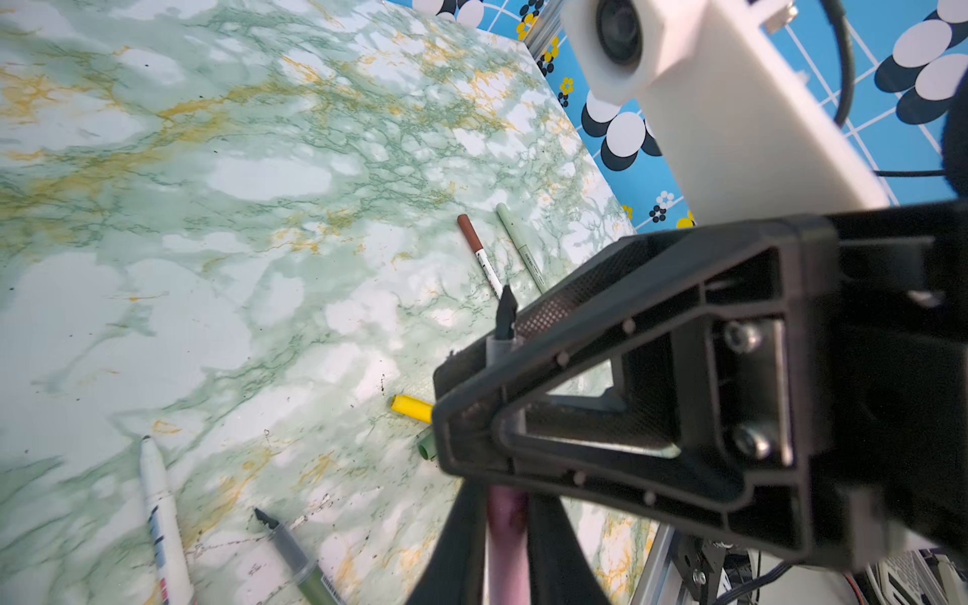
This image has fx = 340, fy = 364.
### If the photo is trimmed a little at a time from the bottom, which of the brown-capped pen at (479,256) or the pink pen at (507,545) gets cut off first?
The pink pen.

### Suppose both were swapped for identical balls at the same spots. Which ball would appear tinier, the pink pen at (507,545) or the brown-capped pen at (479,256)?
The brown-capped pen.

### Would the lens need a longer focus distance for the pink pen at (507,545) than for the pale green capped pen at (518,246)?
No.

